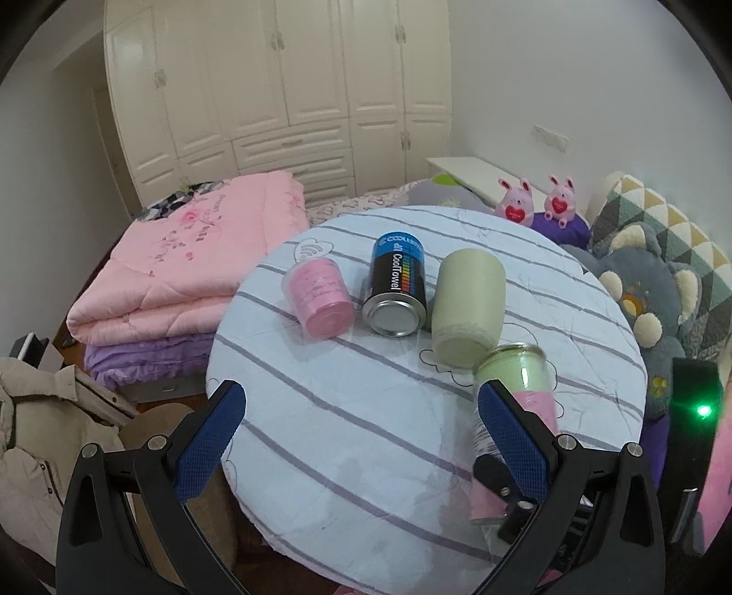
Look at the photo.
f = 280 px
The width across the small pink cup at pixel (314, 286) works out to 2.2in.
Physically, the small pink cup at pixel (314, 286) is about 3.4in in length.
The straight-line distance between the striped cloth at pixel (349, 457) and the small pink cup at pixel (314, 286) is 6.5in.
Looking at the striped cloth and the small pink cup at pixel (314, 286), what sits nearer the lens is the striped cloth.
